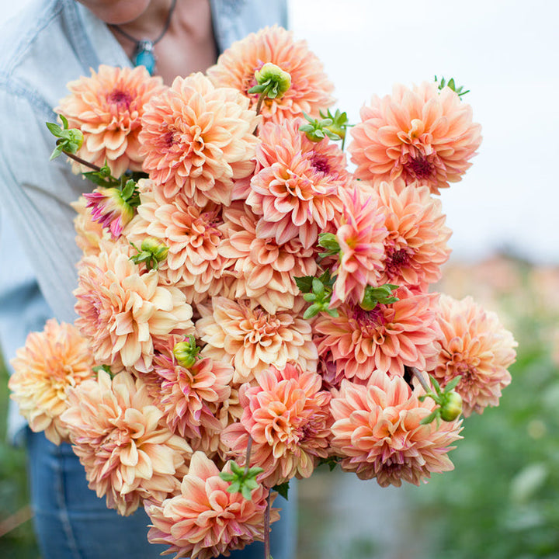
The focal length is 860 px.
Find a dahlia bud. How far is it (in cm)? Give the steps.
Location: (271, 81)
Edge pixels: (248, 90), (290, 81)
Apparent size = √((290 − 248)² + (90 − 81)²) = 43 px
Real size ≈ 3.9 cm
Distance = focal length × real size ÷ apparent size = 860 × 3.9 ÷ 43 = 78.0 cm
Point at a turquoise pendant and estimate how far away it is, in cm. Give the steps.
Location: (144, 56)
Edge pixels: (141, 40), (150, 74)
Apparent size = √((150 − 141)² + (74 − 40)²) = 35 px
Real size ≈ 4.1 cm
Distance = focal length × real size ÷ apparent size = 860 × 4.1 ÷ 35 = 100.7 cm
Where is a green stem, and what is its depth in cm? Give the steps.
Location: (267, 526)
Edge pixels: (265, 558), (269, 489)
Apparent size = √((269 − 265)² + (558 − 489)²) = 69 px
Real size ≈ 6.1 cm
Distance = focal length × real size ÷ apparent size = 860 × 6.1 ÷ 69 = 76.0 cm
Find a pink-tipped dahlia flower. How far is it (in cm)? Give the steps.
Location: (123, 441)
Edge pixels: (88, 380), (157, 500)
Apparent size = √((157 − 88)² + (500 − 380)²) = 138 px
Real size ≈ 12.6 cm
Distance = focal length × real size ÷ apparent size = 860 × 12.6 ÷ 138 = 78.5 cm
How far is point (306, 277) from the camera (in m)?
0.760
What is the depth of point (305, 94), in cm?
82.8
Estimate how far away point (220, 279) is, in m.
0.778
